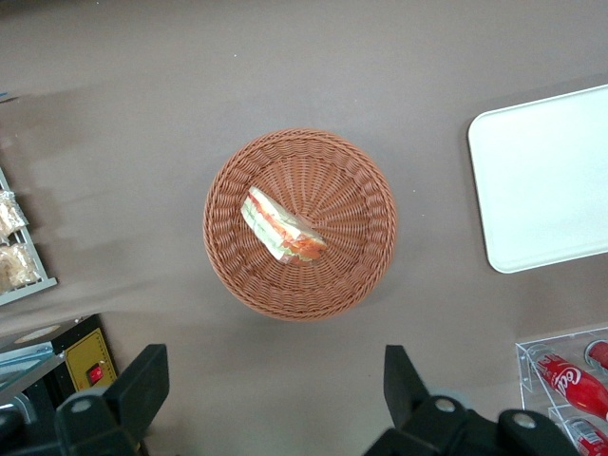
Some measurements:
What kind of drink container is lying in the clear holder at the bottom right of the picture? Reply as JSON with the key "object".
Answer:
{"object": "red soda bottle"}
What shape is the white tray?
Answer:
Rectangular with rounded corners
you're the gripper. is the sandwich at (281, 228) less than 170 mm from your fingertips? (Y/N)
Answer:
N
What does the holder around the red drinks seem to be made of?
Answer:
Clear plastic
So is the round brown wicker basket at (228, 256) left of the fingers, or right of them?
Answer:
left
